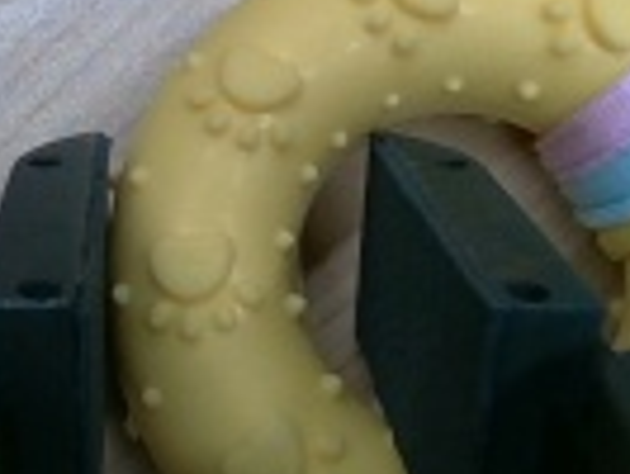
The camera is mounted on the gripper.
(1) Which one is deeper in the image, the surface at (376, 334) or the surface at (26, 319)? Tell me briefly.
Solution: Probably the surface at (376, 334).
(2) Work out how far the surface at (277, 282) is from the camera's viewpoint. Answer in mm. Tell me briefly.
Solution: Roughly 86 millimeters from the viewpoint.
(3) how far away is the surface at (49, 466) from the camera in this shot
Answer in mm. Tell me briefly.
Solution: 73 millimeters.
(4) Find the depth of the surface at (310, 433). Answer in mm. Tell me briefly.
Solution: Looks like 83 millimeters.
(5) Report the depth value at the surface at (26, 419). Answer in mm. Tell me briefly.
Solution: It's 71 millimeters away.
